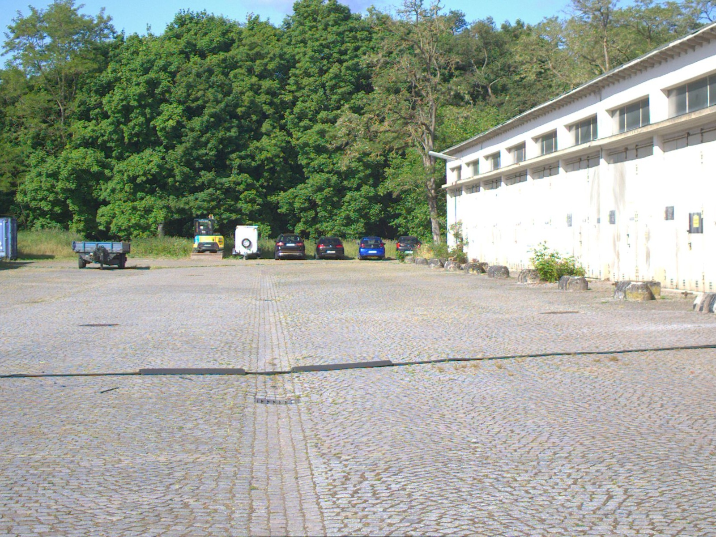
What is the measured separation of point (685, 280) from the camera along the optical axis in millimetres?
36961

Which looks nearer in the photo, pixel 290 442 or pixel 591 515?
pixel 591 515

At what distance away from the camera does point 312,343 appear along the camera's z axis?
22.1 metres

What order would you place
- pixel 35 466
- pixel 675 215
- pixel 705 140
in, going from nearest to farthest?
1. pixel 35 466
2. pixel 705 140
3. pixel 675 215

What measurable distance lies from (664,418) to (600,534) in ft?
15.1

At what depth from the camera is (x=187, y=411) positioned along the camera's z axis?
1370cm

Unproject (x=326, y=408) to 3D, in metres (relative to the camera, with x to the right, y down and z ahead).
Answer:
(-0.29, 1.28, 14.08)

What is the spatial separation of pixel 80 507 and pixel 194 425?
399 cm

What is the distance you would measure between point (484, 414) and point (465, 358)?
5.40 meters

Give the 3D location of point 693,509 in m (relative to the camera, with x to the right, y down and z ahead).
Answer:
(1.84, 1.31, 8.44)

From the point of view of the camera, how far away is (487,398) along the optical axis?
14315 millimetres

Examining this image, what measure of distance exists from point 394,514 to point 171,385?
7.79 m

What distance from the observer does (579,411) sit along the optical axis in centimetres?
1297

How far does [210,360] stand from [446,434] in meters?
7.34

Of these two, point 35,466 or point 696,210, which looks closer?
point 35,466

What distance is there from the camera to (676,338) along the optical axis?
2024cm

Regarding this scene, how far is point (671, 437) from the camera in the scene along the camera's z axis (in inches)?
440

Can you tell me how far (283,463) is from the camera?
422 inches

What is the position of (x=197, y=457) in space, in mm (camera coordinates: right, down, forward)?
(-1132, 1319, 10788)

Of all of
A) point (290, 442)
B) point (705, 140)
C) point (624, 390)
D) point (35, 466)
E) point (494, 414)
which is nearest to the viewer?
point (35, 466)

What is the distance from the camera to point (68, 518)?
27.6 ft

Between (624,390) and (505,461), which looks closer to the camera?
(505,461)

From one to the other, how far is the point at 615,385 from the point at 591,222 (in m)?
33.5
